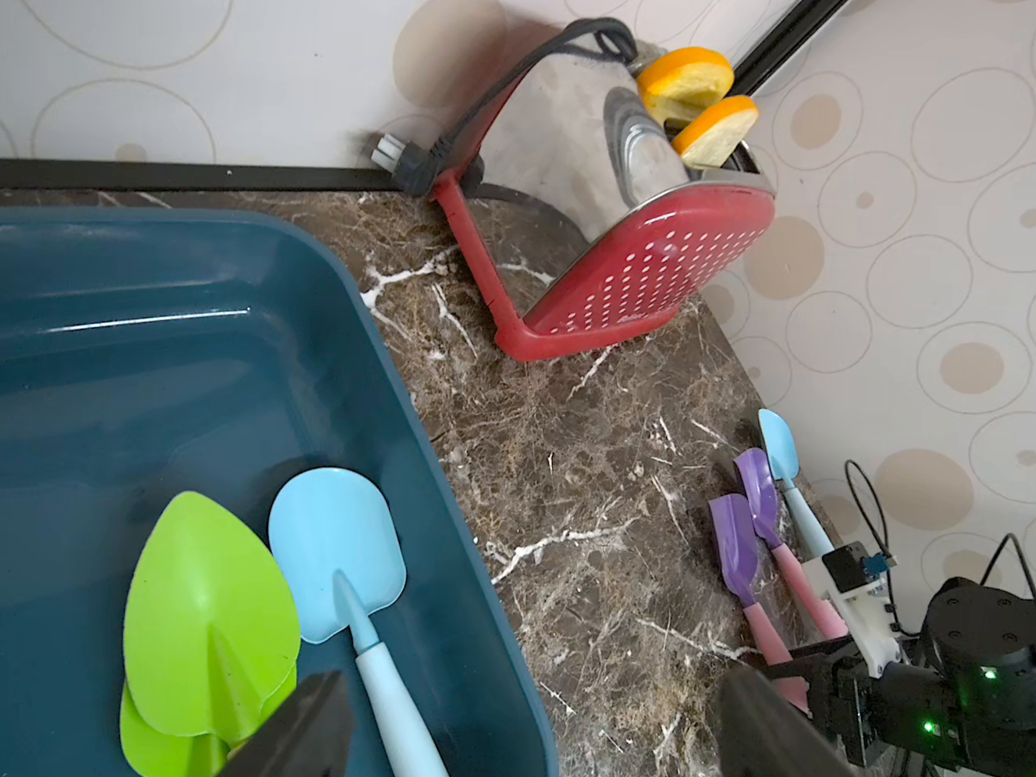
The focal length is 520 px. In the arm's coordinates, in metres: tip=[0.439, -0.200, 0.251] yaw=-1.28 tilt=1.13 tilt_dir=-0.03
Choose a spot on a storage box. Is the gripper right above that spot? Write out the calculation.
Storage box: pixel (31, 385)
Spot straight below the gripper: (265, 734)
Offset right in the picture ≈ -0.145 m
Offset up in the picture ≈ 0.139 m
Picture right, in the arm's axes = (cos(yaw), sin(yaw)) = (cos(-1.28), sin(-1.28)) = (0.287, -0.958)
Picture up, in the arm's axes = (-sin(yaw), cos(yaw)) = (0.958, 0.287)
Move = offset right * picture right + offset up * picture up = -0.145 * (0.287, -0.958) + 0.139 * (0.958, 0.287) = (0.092, 0.179) m
New position = tip + move = (0.439, -0.200) + (0.092, 0.179) = (0.531, -0.021) m
Distance to move = sqrt(0.092^2 + 0.179^2) = 0.201 m
Lined up (within 0.02 m)? 0.201 >= 0.02, so no
